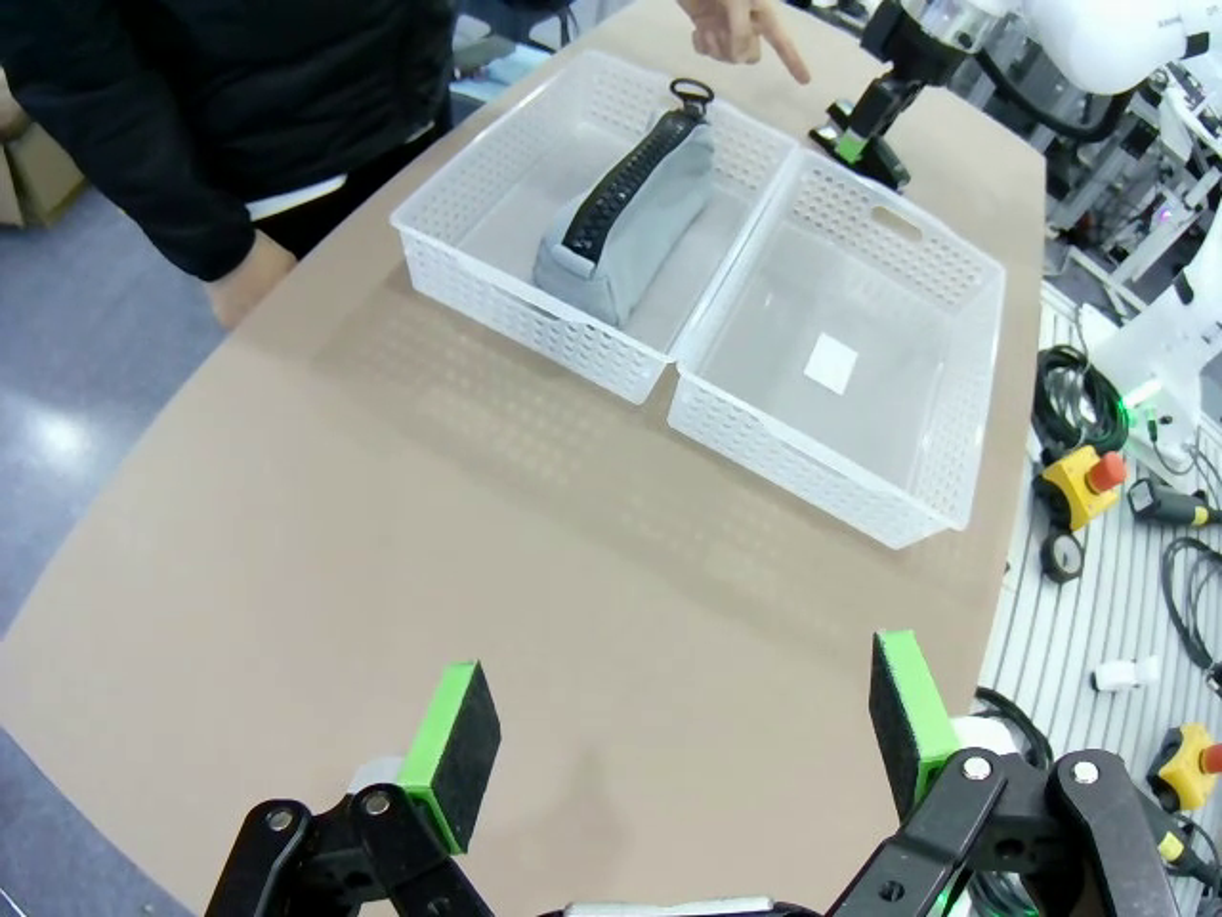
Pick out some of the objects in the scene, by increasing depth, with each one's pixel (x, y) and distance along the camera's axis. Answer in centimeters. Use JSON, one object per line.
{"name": "gray zipper pouch", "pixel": [606, 247], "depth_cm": 45.0}
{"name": "white plastic basket", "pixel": [470, 235], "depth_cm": 52.4}
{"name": "white square paper", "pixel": [831, 363], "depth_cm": 53.7}
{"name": "white plastic basket", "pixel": [844, 358], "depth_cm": 54.3}
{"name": "black coiled cable", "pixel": [1207, 566], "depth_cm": 70.9}
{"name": "black coiled cable", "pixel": [1075, 405], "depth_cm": 75.6}

